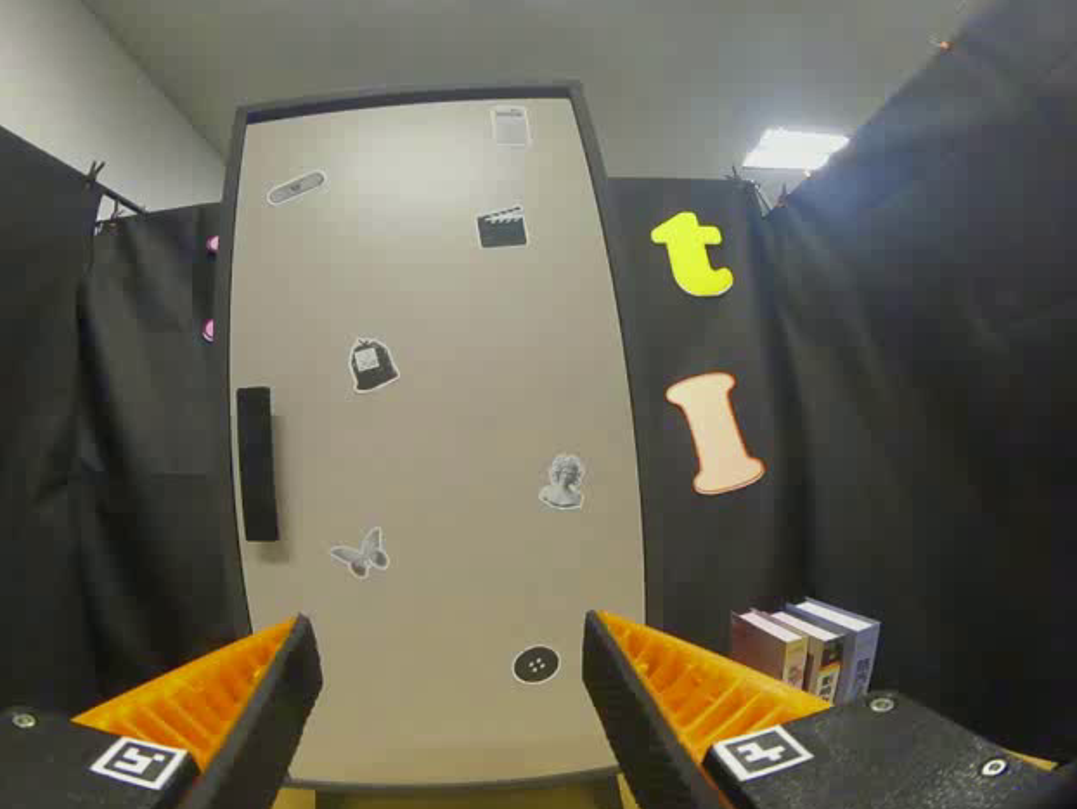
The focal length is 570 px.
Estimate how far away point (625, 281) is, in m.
0.48
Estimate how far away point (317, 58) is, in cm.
191.5
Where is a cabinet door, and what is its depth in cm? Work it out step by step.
Position in the image: (442, 430)
Endpoints: (239, 469), (635, 440)
Size in pixels = √((635 − 239)² + (469 − 440)²) = 397 px
Actual size ≈ 32.8 cm
Distance from the camera = focal length × actual size / size in pixels = 570 × 32.8 / 397 = 47.1 cm
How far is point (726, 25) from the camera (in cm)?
167.0
